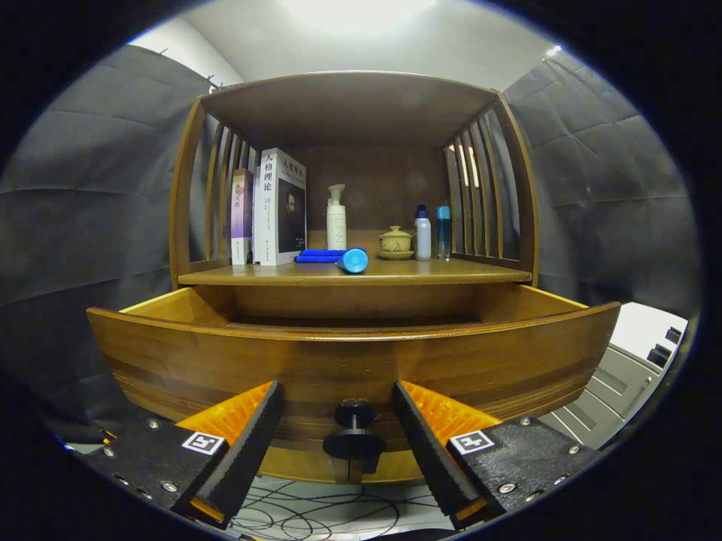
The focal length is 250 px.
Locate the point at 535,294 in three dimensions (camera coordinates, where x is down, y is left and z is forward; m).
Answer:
(0.033, -0.234, 0.265)

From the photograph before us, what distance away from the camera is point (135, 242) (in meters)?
0.626

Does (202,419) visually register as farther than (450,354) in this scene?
No

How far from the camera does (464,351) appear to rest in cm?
13.5

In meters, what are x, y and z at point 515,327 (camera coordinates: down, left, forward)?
(0.041, -0.103, 0.135)

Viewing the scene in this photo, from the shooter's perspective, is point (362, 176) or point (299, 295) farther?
point (362, 176)

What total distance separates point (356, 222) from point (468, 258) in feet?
1.013

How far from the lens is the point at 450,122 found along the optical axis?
0.448m

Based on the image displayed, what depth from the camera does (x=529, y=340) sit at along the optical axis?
5.37 inches

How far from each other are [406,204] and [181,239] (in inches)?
21.53

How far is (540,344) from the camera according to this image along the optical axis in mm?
138

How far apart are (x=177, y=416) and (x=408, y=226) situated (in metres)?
0.662

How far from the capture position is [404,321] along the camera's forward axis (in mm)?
452

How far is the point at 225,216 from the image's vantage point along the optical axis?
0.437m

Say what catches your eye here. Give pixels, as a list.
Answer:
- pale ceiling [376, 45]
- bright light [353, 11]

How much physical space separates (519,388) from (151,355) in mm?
293

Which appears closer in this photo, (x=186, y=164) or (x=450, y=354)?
(x=450, y=354)

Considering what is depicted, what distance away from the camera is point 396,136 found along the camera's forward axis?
556mm
